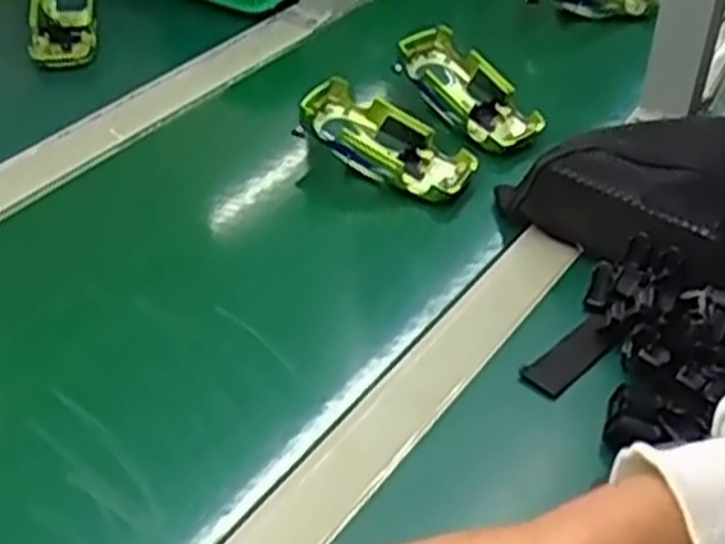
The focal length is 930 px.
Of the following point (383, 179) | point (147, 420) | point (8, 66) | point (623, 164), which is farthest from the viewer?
point (8, 66)

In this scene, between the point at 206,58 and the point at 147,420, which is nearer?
the point at 147,420

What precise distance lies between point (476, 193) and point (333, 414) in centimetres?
23.1

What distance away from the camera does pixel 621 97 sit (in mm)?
752

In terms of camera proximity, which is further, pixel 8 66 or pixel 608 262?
pixel 8 66

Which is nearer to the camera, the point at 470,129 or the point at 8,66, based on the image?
the point at 470,129

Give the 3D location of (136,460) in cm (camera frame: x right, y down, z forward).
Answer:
(-11.9, 9.9, 49.1)

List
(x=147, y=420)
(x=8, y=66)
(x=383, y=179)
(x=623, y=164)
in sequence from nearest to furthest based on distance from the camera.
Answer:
1. (x=147, y=420)
2. (x=623, y=164)
3. (x=383, y=179)
4. (x=8, y=66)

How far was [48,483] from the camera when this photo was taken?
1.571ft

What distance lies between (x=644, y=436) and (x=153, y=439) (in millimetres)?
260

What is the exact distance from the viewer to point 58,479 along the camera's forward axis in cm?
48.0

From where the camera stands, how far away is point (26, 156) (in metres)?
0.71

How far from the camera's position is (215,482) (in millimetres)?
484

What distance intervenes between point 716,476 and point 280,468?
283mm

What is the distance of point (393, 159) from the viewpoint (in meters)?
0.68

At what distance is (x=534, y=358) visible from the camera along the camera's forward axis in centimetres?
53.0

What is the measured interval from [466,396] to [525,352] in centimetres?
4.7

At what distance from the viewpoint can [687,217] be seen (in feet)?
1.80

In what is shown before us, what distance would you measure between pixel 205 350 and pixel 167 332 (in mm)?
30

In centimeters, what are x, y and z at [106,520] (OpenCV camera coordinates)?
(-12.7, 12.3, 46.3)

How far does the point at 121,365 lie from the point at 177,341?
36 mm

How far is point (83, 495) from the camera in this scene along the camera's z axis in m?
0.47

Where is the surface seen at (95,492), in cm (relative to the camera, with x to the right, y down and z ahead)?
(-13.6, 11.2, 47.4)
